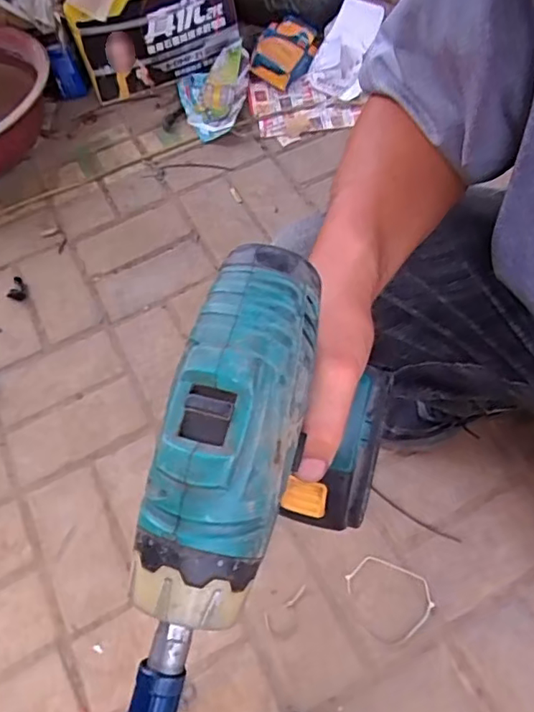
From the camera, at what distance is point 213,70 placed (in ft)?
3.592

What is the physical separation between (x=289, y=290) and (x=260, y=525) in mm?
88

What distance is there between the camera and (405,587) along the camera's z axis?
25.79 inches

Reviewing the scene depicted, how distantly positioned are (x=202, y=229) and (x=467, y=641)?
0.716m

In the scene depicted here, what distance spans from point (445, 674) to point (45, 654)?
0.462 meters

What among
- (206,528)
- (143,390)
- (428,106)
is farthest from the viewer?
(143,390)

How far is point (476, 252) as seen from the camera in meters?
0.433

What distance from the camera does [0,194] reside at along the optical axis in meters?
1.003

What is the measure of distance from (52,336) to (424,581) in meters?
0.640

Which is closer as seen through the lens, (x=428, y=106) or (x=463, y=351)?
(x=428, y=106)

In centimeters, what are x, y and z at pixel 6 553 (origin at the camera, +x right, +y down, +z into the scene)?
(-33.3, 25.2, 70.6)

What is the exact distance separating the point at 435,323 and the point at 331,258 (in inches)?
6.05

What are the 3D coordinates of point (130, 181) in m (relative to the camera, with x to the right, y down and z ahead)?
(-0.245, -0.316, 0.994)

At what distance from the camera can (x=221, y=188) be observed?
986 millimetres

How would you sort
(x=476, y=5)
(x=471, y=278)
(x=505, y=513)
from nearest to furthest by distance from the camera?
(x=476, y=5) → (x=471, y=278) → (x=505, y=513)

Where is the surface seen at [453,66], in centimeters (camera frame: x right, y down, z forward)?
(10.4, -16.1, 30.4)

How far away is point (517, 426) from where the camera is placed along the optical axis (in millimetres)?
740

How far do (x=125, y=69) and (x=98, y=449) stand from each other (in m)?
0.746

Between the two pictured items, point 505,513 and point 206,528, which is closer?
point 206,528

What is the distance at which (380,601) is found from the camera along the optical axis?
0.649 m

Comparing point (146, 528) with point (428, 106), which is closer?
point (146, 528)

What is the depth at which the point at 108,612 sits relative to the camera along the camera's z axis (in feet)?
2.179

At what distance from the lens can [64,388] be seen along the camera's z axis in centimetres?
81.8
